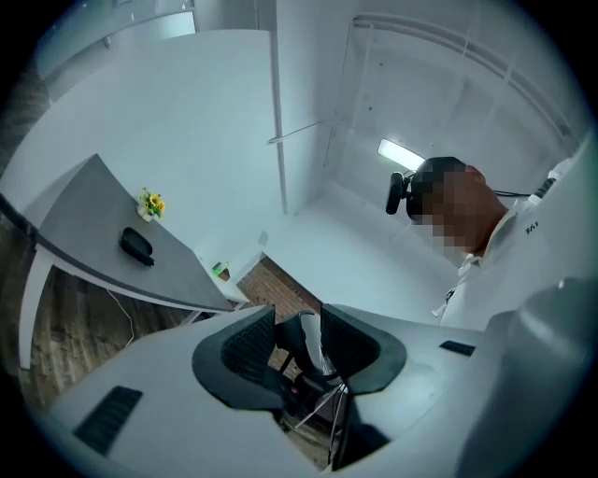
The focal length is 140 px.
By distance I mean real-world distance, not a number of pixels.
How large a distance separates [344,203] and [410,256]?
5.043ft

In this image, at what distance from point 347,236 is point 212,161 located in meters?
2.112

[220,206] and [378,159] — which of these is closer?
[220,206]

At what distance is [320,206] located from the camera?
8.686ft

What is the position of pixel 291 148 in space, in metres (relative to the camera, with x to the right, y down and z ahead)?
(-0.077, -0.998, 1.453)

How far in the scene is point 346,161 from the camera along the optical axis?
2.009m

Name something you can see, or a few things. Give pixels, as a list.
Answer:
- grey table [83,209]
- dark oval glasses case [136,245]

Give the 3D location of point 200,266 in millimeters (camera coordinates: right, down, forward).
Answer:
(-899, 281, 1134)

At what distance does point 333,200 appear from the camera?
2.679 meters

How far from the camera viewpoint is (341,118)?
1.546 m

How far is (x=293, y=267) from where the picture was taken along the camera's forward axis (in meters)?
2.062

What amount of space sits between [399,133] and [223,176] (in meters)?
2.070

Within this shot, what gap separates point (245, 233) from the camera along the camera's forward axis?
1.850m

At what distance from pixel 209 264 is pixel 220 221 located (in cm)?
53.8

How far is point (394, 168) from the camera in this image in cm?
158.1

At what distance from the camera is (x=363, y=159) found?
180.5cm

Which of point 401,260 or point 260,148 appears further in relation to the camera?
point 401,260

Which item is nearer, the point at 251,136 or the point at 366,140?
the point at 251,136
